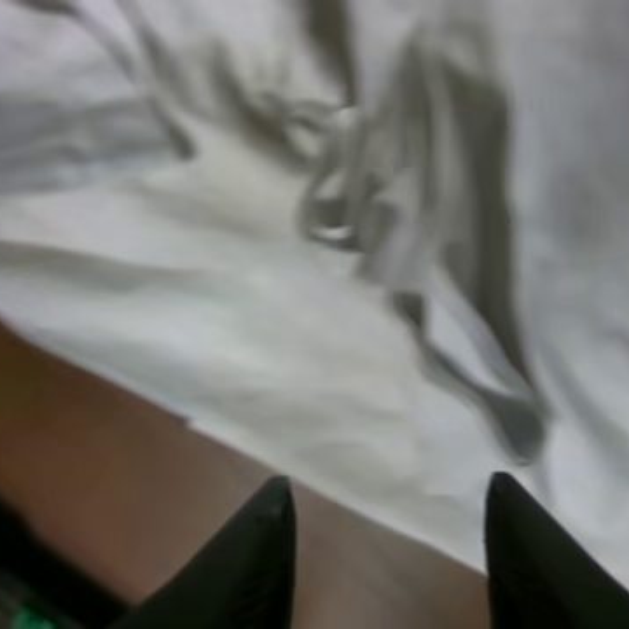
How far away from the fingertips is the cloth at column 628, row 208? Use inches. 4.7 inches
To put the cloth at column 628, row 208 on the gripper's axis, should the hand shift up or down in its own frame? up
